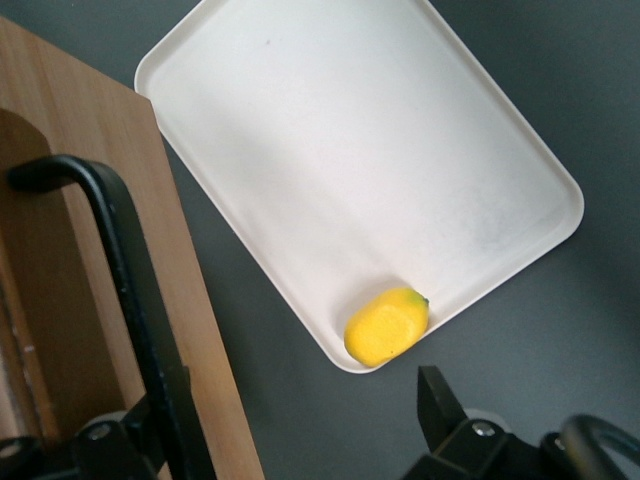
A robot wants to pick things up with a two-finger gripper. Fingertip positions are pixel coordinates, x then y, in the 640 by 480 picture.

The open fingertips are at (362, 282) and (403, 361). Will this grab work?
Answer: Yes

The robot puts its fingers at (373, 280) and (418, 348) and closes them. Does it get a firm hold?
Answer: Yes

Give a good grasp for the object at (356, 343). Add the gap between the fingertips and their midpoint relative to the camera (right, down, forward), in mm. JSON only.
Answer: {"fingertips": [[362, 290], [410, 351]], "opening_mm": 71, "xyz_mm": [57, 74, 355]}

